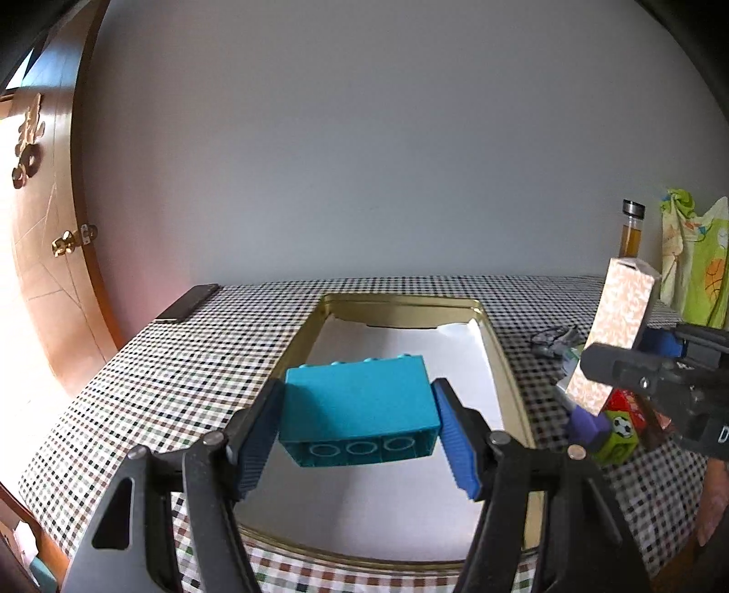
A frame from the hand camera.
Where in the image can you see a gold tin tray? (455, 372)
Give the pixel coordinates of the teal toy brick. (360, 411)
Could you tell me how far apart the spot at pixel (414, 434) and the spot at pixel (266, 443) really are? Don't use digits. six centimetres
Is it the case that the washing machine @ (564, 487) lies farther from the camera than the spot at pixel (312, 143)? no washing machine visible
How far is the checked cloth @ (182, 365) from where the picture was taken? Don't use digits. thirty-one centimetres
